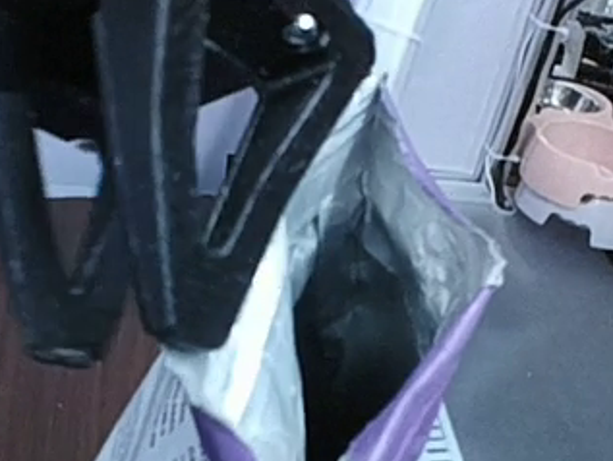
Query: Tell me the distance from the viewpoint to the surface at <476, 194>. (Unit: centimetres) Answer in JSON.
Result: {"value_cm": 75.8}
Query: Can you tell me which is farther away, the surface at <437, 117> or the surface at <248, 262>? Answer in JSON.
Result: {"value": "surface at <437, 117>"}
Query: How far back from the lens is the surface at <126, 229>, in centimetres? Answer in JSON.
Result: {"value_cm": 9.7}
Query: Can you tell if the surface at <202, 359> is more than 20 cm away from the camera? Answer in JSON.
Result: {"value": false}
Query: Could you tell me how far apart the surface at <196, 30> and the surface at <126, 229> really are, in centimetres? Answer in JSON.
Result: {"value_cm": 3.3}
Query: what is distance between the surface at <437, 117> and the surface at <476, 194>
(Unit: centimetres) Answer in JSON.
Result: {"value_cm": 10.4}
